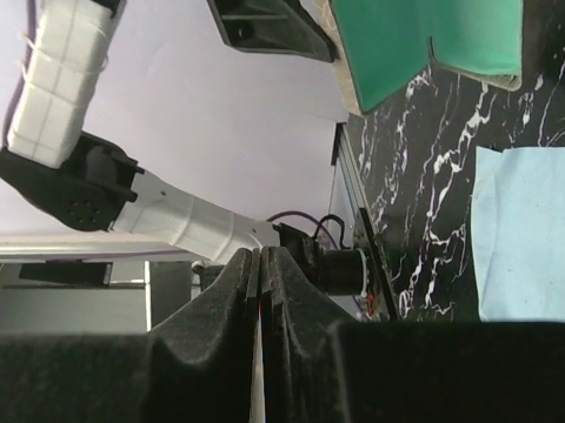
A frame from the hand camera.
From the viewpoint of this photo, the surface at (141, 180) is 0.507m away.
The distance between the camera and the surface at (440, 226) comes out to 0.402m.
The camera sees the surface at (560, 223) at a depth of 0.246m.
Seen from the camera, of the surface at (391, 329) and the surface at (25, 302) the further one is the surface at (25, 302).
From where the picture was taken, the surface at (522, 232) is about 0.280m away.
